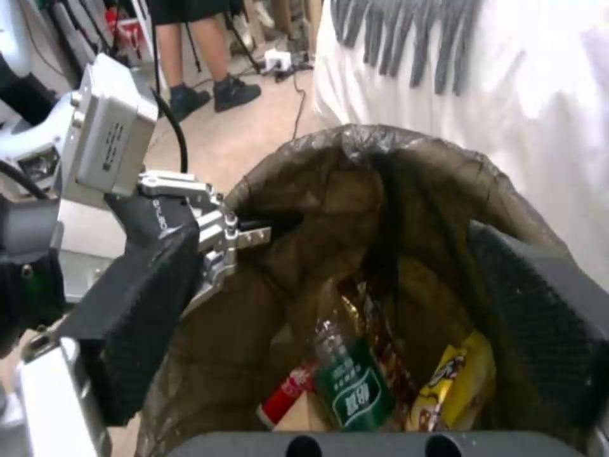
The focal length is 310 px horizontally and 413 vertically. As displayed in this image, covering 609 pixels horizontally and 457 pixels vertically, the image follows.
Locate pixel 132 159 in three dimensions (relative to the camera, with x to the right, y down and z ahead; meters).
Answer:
(-0.092, -0.028, 0.163)

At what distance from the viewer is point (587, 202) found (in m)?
0.26

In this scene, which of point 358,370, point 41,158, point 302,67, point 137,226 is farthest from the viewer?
point 302,67

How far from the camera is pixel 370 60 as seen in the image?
0.56m

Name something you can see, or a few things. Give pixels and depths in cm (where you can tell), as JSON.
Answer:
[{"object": "green-labelled plastic bottle", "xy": [345, 384], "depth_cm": 26.6}, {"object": "yellow snack wrapper", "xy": [454, 381]}, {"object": "red-and-white crushed cup", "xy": [285, 397]}]

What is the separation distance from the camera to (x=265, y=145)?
1.41m

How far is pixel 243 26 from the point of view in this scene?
2.33 meters

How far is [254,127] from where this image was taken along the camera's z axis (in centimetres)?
157.9

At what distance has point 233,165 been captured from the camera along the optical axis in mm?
1363

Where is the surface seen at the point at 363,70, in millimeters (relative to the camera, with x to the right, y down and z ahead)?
(110, -229, 597)

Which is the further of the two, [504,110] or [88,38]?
[88,38]

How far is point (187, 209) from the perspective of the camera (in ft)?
0.71

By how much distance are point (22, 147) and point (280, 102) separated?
1.29 m

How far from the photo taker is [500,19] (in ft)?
1.02

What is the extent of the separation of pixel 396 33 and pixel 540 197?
28.1cm

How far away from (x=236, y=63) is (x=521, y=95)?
2.30 m

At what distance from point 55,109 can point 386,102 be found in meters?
1.83

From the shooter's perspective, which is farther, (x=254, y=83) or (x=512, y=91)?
(x=254, y=83)
